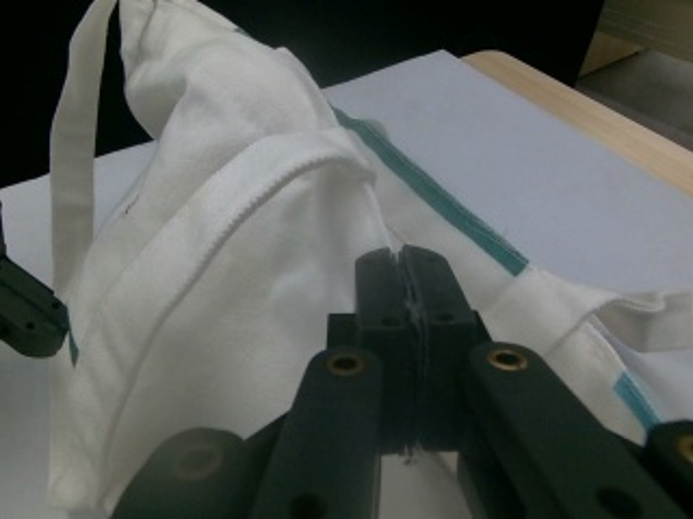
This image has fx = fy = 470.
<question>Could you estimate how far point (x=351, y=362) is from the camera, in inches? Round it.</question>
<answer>That's 3 in.</answer>
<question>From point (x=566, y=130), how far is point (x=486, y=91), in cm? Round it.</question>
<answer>Somewhere around 9 cm.</answer>
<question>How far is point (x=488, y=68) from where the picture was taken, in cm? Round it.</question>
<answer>It's about 53 cm away.</answer>
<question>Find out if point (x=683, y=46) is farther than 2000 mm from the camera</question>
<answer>Nope</answer>
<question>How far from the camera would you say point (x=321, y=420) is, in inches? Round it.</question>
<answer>I'd estimate 2 in.</answer>
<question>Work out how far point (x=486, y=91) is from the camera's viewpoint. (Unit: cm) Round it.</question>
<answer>Approximately 46 cm.</answer>
